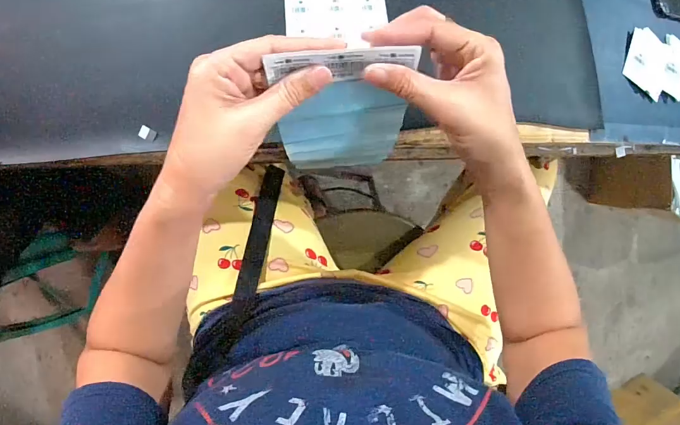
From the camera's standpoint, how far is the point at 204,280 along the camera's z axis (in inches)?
16.87

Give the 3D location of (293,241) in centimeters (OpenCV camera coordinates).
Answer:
(-5.4, 3.3, 44.9)

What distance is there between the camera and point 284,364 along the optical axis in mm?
288

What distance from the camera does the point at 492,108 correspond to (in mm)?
225

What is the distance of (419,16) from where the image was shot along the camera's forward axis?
0.751 ft

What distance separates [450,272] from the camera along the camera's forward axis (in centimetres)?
44.1

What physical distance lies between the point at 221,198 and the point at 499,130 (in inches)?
13.07

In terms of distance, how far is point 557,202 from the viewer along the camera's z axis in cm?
118.8

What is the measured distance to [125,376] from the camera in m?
0.27

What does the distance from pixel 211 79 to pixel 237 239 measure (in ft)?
0.83

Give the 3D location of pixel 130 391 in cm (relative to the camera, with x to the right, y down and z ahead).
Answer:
(-14.9, 13.8, 23.5)

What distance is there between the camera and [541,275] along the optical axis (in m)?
0.28

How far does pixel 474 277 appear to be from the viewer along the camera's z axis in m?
0.43

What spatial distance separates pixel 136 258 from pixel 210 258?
7.37 inches

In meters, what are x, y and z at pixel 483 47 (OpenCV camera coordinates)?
(0.095, -0.101, 0.219)

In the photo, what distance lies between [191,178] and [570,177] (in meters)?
1.27
